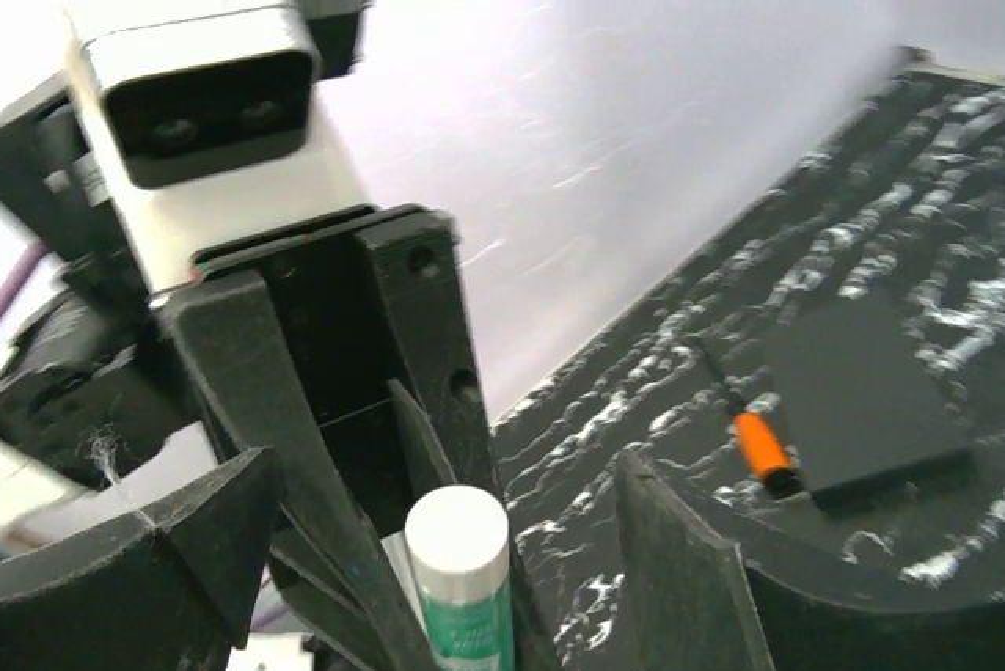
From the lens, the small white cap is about 13 centimeters away.
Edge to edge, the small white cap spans 2 centimeters.
